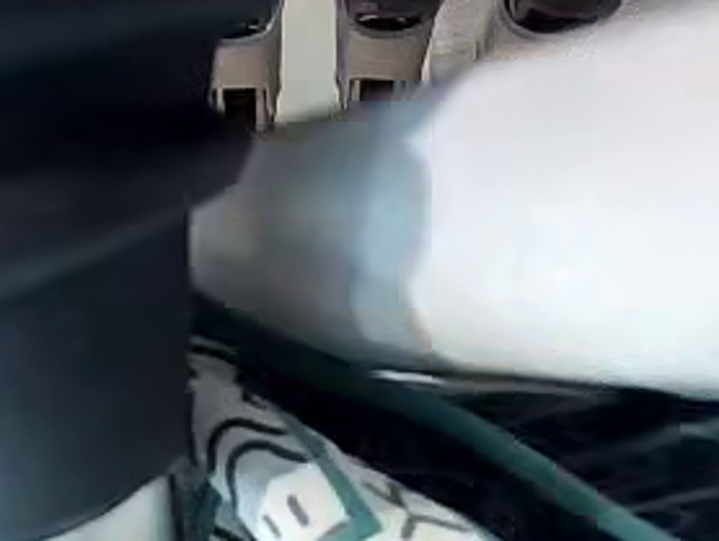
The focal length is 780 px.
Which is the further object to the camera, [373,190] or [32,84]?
[373,190]

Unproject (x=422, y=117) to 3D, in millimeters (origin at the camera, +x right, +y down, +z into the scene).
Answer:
(5, -14, 77)

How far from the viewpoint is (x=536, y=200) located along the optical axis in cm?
7.9

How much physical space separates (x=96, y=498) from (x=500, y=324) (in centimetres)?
4.2

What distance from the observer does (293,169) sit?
8.7 cm

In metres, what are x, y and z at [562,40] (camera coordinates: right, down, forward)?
(0.020, -0.023, 0.089)

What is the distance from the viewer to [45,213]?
0.047 m

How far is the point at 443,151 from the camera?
0.077m

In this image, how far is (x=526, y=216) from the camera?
0.078 metres

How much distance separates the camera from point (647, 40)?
8.7cm

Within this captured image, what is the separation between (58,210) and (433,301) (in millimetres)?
40

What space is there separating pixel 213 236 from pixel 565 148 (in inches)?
1.59

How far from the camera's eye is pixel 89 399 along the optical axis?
0.054 meters

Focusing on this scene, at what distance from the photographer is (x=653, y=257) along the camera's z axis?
3.18 inches

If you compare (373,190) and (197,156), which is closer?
(197,156)

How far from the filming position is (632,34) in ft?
0.287

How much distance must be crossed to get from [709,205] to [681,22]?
1.9cm

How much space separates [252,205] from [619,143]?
38 millimetres

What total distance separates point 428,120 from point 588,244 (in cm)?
2.0

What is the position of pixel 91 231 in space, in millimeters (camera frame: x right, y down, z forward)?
(-17, -3, 49)
